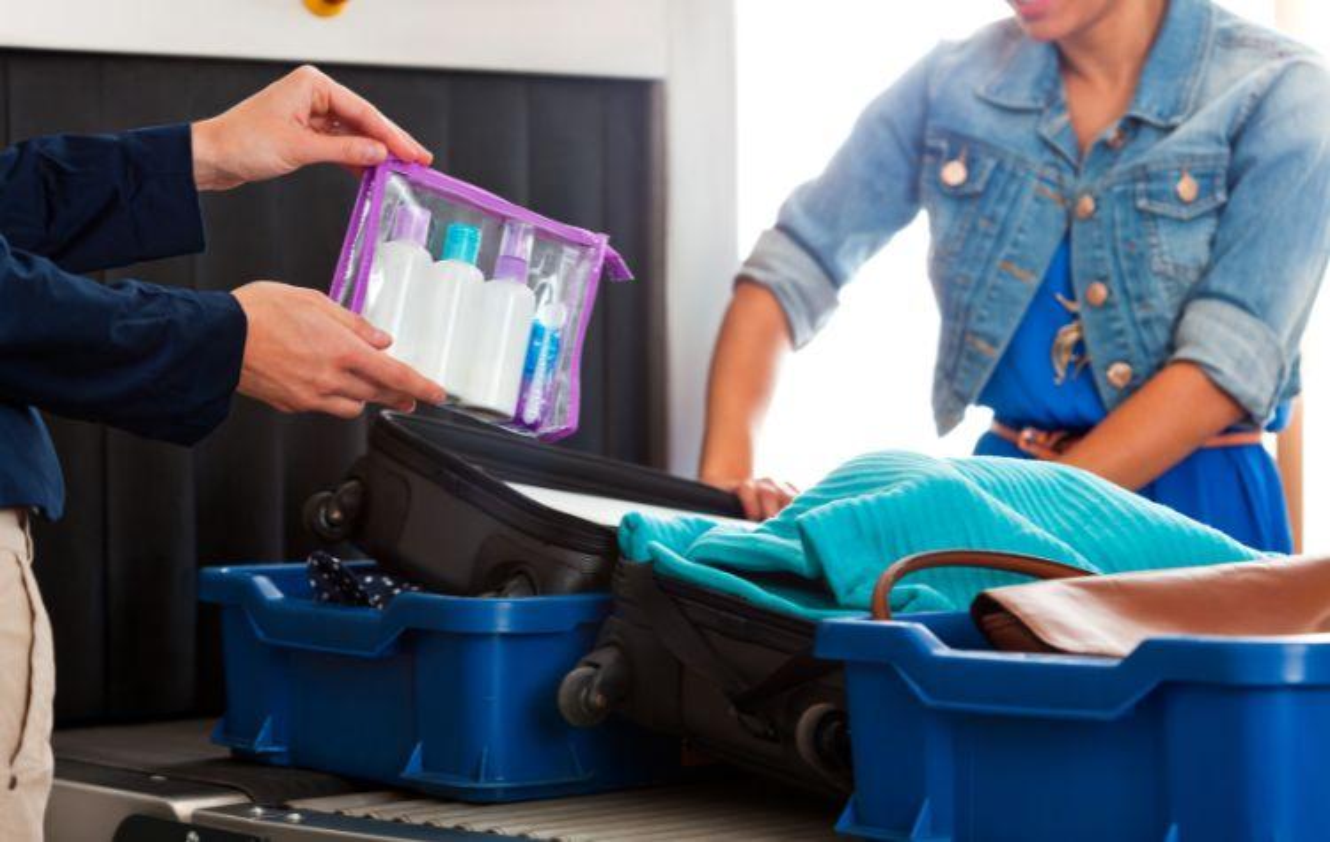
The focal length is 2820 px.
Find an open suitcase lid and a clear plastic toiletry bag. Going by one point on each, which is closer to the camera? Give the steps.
Open suitcase lid: at (555, 470), depth ≈ 272.2 cm
Clear plastic toiletry bag: at (477, 293), depth ≈ 229.1 cm
Compare the depths: 229.1 < 272.2
Answer: clear plastic toiletry bag
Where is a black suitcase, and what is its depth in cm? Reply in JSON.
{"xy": [490, 507], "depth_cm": 244.7}
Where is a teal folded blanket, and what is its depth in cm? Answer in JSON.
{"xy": [923, 520], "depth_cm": 217.3}
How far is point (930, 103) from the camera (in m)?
3.067
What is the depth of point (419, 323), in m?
2.261
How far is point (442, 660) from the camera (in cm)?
237.6
